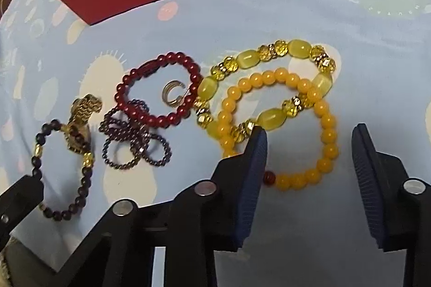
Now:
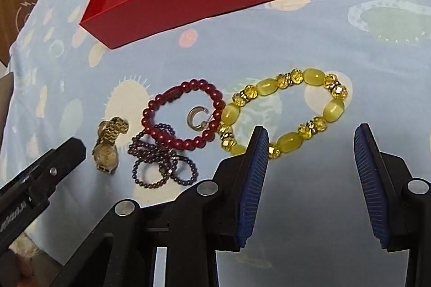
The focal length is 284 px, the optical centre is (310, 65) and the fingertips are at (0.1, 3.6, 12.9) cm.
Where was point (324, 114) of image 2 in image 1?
[311, 89]
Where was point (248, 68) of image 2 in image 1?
[229, 40]
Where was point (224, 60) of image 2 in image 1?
[204, 32]
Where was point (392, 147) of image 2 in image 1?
[385, 125]
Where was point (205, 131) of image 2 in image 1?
[181, 107]
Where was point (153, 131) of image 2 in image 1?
[126, 107]
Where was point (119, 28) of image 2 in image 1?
[99, 1]
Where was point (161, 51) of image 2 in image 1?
[139, 25]
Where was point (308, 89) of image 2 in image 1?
[292, 62]
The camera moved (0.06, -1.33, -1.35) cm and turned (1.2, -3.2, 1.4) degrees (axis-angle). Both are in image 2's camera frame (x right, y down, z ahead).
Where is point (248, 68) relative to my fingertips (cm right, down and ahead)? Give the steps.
In image 1: (229, 40)
Lens distortion: small
Corrected for the turn = (229, 40) rotated by (-1.2, 3.2, -1.4) degrees = (246, 48)
Disparity in y = 48 - 68 = -20 px
Pixels from centre = 48 - 65 = -17 px
Depth = (focal length * move down - pixels from centre * move ahead) / disparity = (284 * (-1.33) - (-17) * (-1.35)) / (-20) = (-377.72 - 22.95) / (-20) = -400.67 / (-20) = 20.0 cm
Right of the camera = (x - centre x) * depth / focal length = (248 - 310) * 20.0 / 284 = -4.4 cm
Down from the camera = (y - centre y) * depth / focal length = (68 - 65) * 20.0 / 284 = 0.2 cm
Offset = (right, down, depth) - fingertips = (-4.4, 0.2, 20.0) - (0.1, 3.6, 12.9) = (-4.5, -3.4, 7.1) cm
If I closed now, would that point be between the fingertips? no
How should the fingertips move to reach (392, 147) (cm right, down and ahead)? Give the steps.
In image 1: (385, 125)
Lens distortion: too large to triangulate
Estimated depth ~ 14.7 cm
Right of the camera ~ 4.5 cm
Down from the camera ~ 4.5 cm
Offset = (right, down, depth) - fingertips = (4.5, 4.5, 14.7) - (0.1, 3.6, 12.9) = (4.4, 0.9, 1.8) cm
If I closed now, would that point be between the fingertips? maybe
